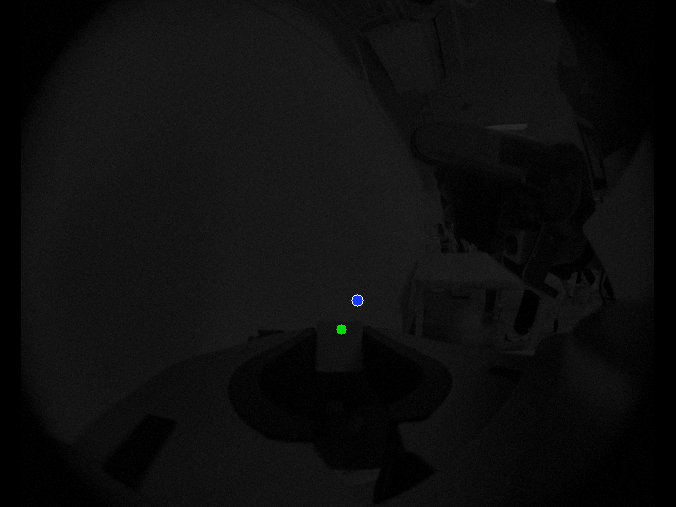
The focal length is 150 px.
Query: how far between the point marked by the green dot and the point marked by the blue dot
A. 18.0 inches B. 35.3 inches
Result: A
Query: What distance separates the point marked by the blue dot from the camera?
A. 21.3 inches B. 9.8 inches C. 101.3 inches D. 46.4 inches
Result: A
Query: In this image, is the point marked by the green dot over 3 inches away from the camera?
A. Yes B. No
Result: A
